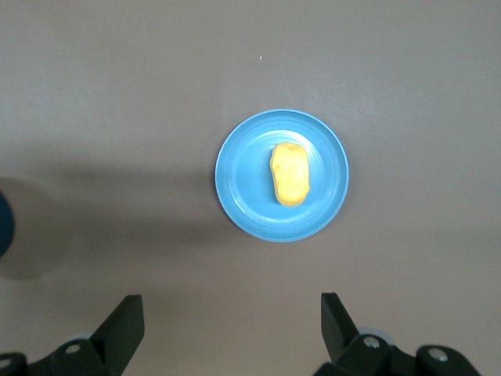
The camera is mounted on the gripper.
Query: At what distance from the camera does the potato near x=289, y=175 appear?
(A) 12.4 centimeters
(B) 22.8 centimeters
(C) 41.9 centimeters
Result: (C) 41.9 centimeters
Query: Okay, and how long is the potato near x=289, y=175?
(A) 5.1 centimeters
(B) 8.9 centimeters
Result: (B) 8.9 centimeters
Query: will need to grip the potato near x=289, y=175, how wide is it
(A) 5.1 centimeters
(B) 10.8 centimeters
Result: (A) 5.1 centimeters
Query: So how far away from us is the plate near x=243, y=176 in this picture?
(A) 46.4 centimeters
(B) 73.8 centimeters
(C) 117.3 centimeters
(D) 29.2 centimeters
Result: (A) 46.4 centimeters
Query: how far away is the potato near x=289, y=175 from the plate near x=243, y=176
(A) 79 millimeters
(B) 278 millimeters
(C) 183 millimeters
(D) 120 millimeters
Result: (A) 79 millimeters
